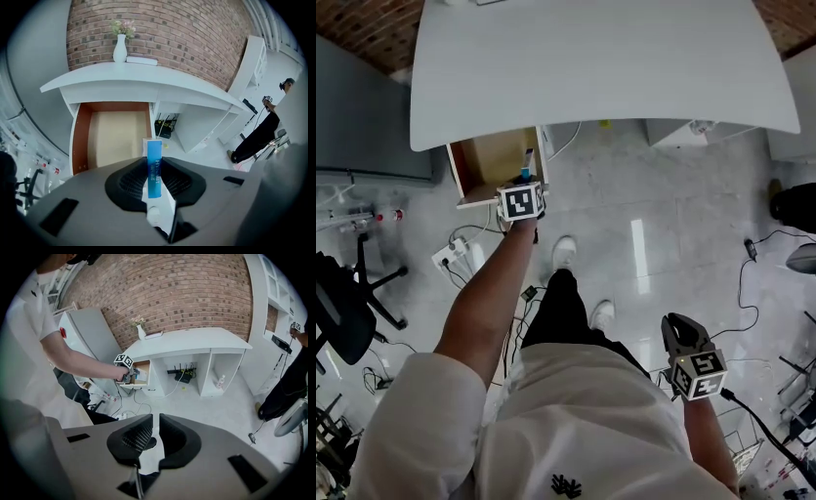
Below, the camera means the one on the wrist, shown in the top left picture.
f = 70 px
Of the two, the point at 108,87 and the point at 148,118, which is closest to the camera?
The point at 108,87 sits closer.
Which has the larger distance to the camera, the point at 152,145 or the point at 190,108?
The point at 190,108, it's more distant.
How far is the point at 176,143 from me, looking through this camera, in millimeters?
Close to 944 millimeters.
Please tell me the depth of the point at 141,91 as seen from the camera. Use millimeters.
It's roughly 171 millimeters from the lens.
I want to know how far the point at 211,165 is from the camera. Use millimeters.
Roughly 760 millimeters.
